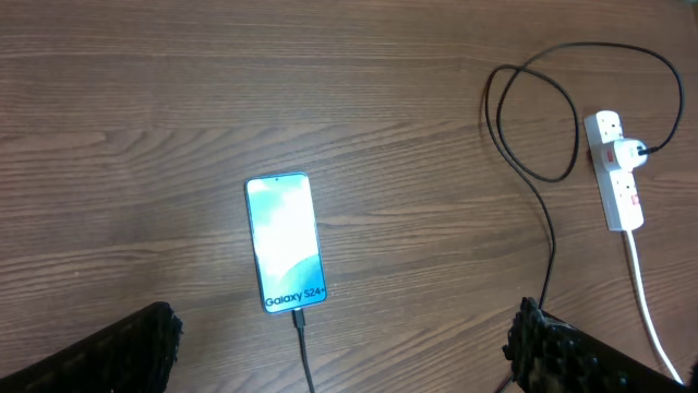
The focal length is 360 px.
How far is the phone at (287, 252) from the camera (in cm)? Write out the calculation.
Actual size ≈ 15.7 cm
Opposite edges: (275, 175), (296, 307)
Size in pixels = √((296 - 275)² + (307 - 175)²) = 134 px
Distance = focal length · actual size / size in pixels = 360 · 15.7 / 134 = 42.2 cm
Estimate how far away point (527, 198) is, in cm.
55.9
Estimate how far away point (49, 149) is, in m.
0.36
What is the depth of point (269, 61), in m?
0.45
